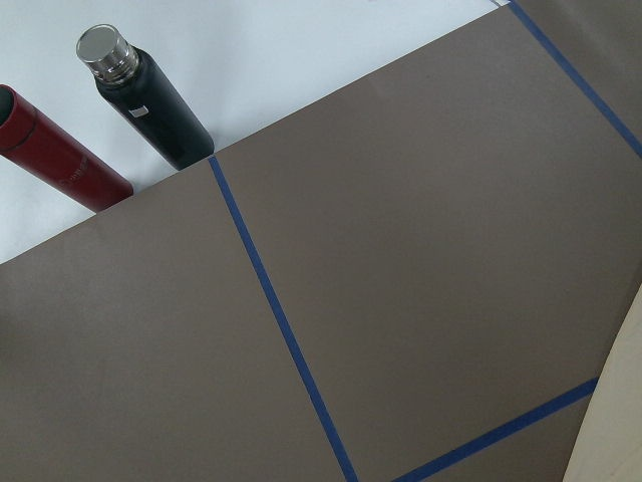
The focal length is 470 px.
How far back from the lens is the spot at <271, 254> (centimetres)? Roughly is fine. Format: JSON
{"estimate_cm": 50}
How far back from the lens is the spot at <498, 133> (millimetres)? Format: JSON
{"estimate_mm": 503}
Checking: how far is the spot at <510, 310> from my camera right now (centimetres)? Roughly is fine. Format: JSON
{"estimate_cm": 44}
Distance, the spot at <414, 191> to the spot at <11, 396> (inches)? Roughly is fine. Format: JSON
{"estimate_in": 19}
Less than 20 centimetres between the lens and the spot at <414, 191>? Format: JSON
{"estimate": false}
